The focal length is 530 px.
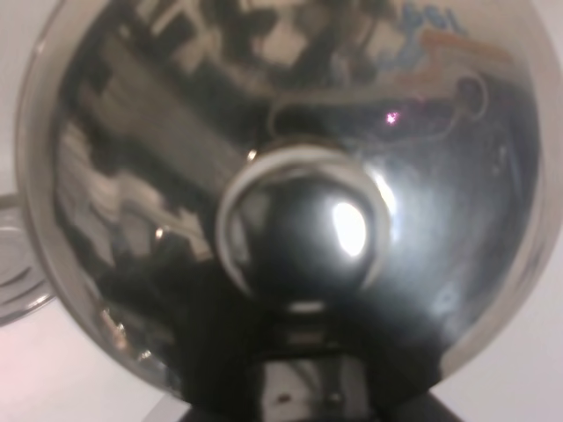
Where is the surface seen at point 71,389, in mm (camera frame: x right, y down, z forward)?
(-163, 137, 420)

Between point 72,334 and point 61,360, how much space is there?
31 mm

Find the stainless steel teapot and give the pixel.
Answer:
[290, 194]

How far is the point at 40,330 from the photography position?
1.064 feet

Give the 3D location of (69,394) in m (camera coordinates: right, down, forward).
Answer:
(-0.166, 0.142, 0.422)

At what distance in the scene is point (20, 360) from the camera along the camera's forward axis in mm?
338

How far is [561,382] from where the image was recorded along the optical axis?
449 millimetres

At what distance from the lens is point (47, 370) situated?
0.371 meters

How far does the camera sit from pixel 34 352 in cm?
34.1

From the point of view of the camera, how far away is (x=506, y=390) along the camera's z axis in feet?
1.521

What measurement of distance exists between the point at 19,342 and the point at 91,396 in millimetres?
156

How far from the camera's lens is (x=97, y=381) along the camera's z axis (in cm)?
43.9

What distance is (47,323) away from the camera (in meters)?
0.325
